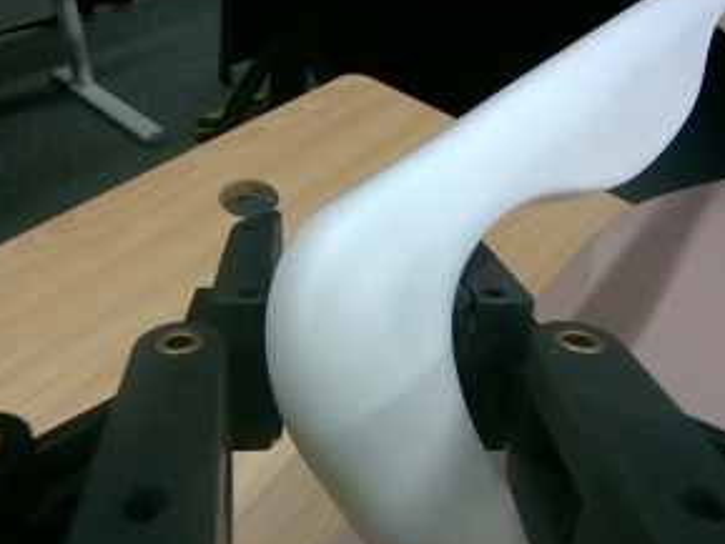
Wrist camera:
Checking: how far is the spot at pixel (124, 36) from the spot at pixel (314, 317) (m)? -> 2.249 m
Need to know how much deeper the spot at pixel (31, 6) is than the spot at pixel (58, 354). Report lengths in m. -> 1.081 m
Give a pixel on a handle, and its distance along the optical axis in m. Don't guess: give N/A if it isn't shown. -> (430, 284), 0.085 m
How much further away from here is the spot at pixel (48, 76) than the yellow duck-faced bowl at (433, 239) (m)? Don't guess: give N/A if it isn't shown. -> N/A
